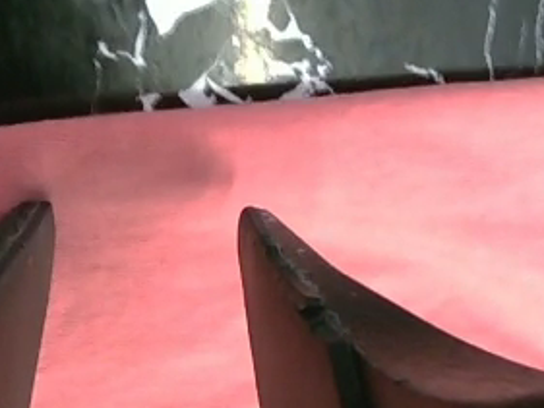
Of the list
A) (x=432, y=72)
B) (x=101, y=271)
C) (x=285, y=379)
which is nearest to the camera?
(x=285, y=379)

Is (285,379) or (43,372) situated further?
(43,372)

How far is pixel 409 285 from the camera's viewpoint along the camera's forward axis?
0.202 metres

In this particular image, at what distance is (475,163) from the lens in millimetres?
194

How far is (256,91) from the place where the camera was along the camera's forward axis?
0.164m

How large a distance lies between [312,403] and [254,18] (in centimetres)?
9.0

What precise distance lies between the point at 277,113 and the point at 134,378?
68mm

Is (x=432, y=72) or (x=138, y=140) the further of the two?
(x=432, y=72)

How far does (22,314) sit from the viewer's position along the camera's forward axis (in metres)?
0.122

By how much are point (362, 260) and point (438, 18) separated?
0.060 metres

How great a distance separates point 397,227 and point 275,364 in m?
0.084

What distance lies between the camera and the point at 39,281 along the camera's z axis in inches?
5.38

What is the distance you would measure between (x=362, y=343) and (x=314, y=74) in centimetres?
9.5

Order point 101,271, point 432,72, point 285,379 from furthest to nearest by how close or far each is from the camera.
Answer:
point 432,72, point 101,271, point 285,379

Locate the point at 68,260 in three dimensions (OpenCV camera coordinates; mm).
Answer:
(-41, 12, 151)

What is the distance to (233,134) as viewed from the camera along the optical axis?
0.158 meters

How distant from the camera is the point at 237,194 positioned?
0.163m

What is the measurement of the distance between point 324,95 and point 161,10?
0.046 metres

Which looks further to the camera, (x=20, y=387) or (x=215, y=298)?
(x=215, y=298)

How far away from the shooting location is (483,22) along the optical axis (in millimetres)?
189

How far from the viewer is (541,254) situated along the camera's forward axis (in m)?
0.225

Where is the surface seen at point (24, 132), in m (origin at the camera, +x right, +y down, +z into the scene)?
(-0.047, -0.013, 0.138)

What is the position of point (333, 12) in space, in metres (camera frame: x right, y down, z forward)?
(0.013, -0.042, 0.165)
